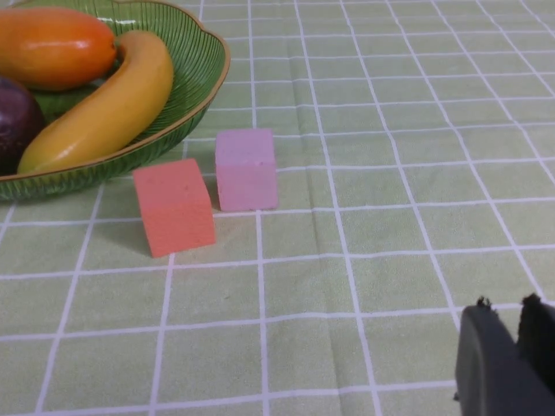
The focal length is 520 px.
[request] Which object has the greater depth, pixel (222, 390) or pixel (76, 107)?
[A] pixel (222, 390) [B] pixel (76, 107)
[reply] [B] pixel (76, 107)
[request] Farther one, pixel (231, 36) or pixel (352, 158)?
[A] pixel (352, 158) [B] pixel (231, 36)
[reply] [B] pixel (231, 36)
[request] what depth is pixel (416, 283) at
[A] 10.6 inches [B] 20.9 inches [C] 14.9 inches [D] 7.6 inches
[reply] [A] 10.6 inches
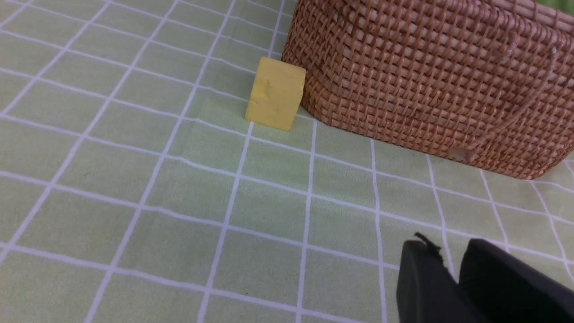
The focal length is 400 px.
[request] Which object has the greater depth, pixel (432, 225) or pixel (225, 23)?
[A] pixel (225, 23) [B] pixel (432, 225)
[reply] [A] pixel (225, 23)
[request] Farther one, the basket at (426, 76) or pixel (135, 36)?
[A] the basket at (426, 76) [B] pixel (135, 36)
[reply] [B] pixel (135, 36)
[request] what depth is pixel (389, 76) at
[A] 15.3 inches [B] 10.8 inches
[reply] [B] 10.8 inches
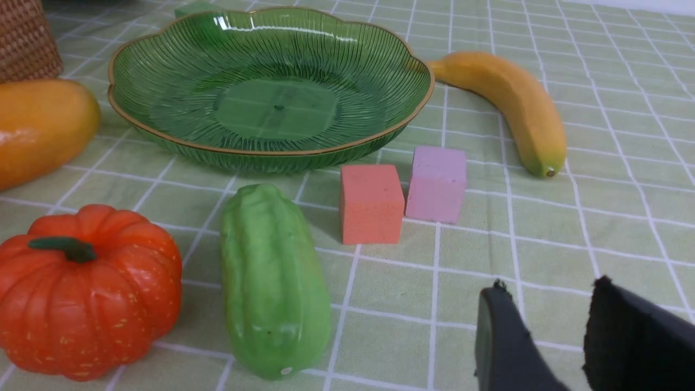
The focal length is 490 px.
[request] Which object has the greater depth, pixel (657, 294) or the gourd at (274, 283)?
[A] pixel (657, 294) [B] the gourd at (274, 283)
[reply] [A] pixel (657, 294)
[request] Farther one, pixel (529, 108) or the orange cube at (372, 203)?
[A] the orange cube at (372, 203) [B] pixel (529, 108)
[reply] [B] pixel (529, 108)
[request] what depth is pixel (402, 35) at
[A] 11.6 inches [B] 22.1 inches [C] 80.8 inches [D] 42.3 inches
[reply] [B] 22.1 inches
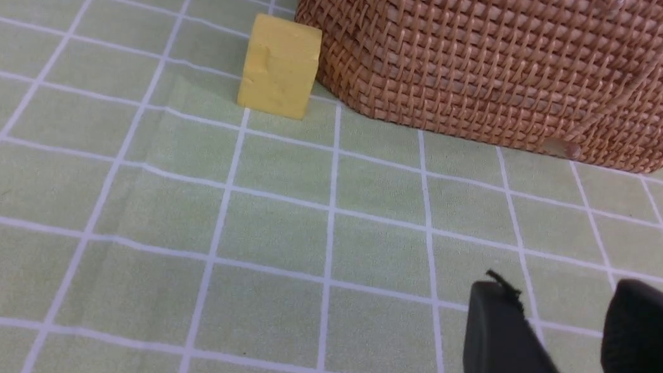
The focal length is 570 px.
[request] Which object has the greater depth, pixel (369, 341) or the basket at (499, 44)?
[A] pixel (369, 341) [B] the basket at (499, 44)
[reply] [B] the basket at (499, 44)
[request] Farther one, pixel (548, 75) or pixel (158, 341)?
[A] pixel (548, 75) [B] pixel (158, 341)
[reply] [A] pixel (548, 75)
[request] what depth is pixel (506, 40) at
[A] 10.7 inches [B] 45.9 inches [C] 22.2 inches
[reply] [A] 10.7 inches
